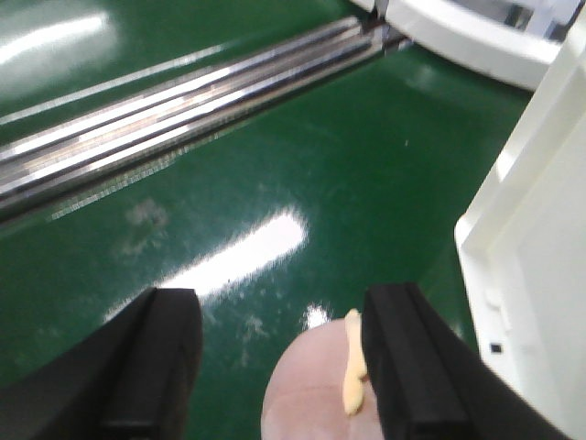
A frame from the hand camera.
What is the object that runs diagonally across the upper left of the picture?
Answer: A set of shiny metallic rails or bars
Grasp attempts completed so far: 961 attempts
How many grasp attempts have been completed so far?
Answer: A total of 961 grasp attempts have been completed so far.
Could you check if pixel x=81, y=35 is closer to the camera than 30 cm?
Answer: no
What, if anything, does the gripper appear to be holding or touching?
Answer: The gripper does not clearly appear to be holding anything, although a pinkish object with a yellowish strip lies between its fingers and partly behind one of them.
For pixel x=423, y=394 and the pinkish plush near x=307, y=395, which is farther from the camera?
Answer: The pinkish plush near x=307, y=395 is the more distant one.
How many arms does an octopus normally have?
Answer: An octopus normally has eight arms.
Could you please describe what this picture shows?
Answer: The picture shows two dark gripper fingers above a shiny dark green surface, with a rounded pinkish object near the fingers, metallic rails crossing the upper left, and white structures on the right.
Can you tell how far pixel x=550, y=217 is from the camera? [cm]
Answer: It's about 23.8 cm away.
